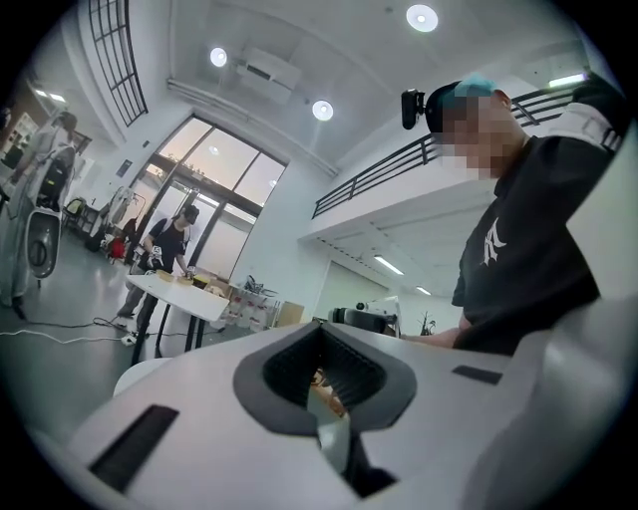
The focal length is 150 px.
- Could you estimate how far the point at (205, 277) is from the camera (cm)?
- 294 centimetres
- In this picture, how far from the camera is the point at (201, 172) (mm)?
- 2923 millimetres
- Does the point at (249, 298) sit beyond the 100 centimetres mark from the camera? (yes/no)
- Yes
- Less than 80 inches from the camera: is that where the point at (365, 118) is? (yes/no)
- No
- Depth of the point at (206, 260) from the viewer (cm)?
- 304 centimetres
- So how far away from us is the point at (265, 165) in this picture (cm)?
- 387 centimetres
